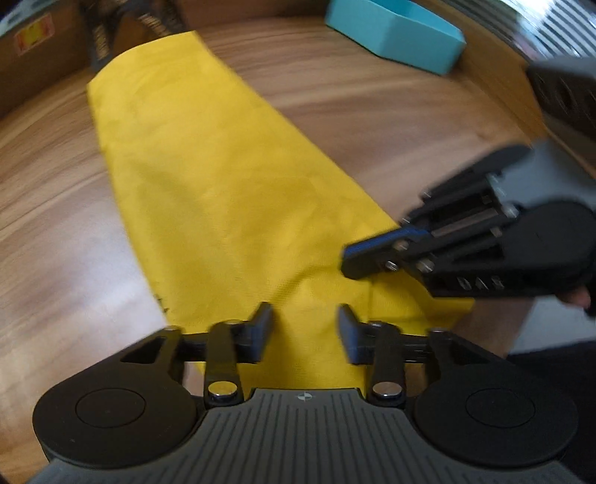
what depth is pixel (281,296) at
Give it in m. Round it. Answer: 0.16 m
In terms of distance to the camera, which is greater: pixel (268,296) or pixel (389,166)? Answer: pixel (389,166)
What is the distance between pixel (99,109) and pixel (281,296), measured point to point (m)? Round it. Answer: 0.25 m
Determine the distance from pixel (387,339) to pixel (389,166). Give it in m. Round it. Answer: 0.18 m
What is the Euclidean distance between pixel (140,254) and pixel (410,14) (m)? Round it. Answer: 0.70 m
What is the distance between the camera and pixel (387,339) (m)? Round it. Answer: 0.09 m
